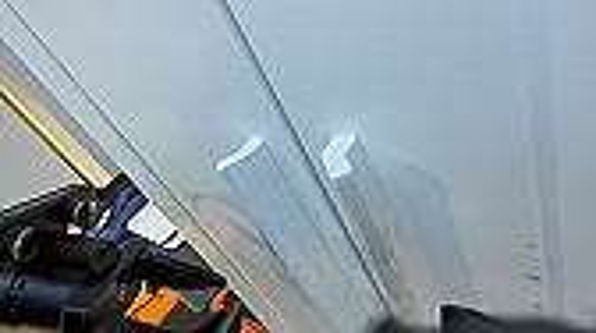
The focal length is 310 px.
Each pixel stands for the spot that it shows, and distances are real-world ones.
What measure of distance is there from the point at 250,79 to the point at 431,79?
3.68 inches

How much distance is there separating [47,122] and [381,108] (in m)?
1.962

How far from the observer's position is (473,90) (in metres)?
0.102

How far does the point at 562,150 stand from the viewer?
9.9cm

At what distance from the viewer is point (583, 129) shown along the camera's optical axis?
91 millimetres

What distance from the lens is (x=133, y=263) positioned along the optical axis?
26.2 cm

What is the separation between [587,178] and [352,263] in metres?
0.157

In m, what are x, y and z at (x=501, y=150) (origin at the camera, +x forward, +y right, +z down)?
(0.110, 0.076, -0.007)

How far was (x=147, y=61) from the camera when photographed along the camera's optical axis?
0.223 metres

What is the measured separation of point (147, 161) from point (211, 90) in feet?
0.739

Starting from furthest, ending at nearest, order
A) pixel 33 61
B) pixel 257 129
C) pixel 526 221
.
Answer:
pixel 33 61 > pixel 257 129 > pixel 526 221

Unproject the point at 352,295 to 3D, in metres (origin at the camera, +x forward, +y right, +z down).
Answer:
(0.255, 0.052, 0.105)

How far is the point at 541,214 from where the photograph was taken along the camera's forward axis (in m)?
0.118

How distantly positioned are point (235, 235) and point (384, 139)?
272 mm

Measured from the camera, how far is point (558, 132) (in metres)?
0.096

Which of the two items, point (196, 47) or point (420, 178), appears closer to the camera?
point (420, 178)

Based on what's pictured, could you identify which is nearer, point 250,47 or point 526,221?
point 526,221

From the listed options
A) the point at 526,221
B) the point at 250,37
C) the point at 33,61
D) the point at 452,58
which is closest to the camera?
the point at 452,58

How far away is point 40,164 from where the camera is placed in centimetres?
167.5

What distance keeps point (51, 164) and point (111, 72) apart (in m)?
1.851

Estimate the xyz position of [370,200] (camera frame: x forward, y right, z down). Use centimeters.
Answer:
(14.6, 3.8, 1.5)

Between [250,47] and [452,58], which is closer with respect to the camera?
[452,58]

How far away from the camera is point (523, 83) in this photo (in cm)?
9.2
